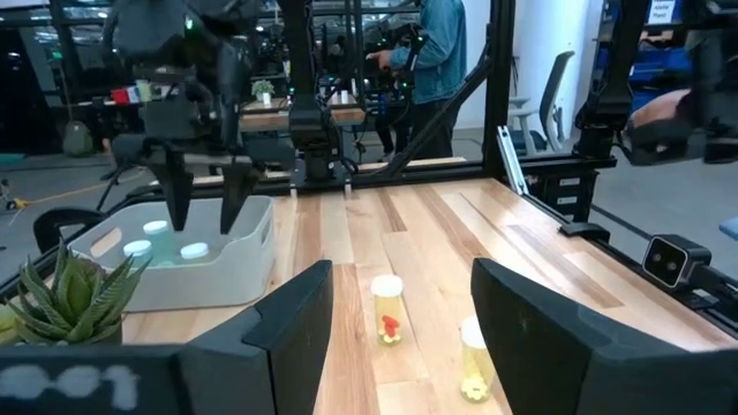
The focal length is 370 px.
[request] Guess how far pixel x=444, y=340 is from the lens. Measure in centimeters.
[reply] 33.7 cm
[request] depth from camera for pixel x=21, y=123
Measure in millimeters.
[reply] 3981 mm
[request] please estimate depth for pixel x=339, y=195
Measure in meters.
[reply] 0.714 m
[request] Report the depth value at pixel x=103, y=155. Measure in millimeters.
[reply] 4138 mm
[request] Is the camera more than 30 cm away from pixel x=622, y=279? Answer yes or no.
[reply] yes
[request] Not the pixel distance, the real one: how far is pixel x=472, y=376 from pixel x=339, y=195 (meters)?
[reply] 0.473 m
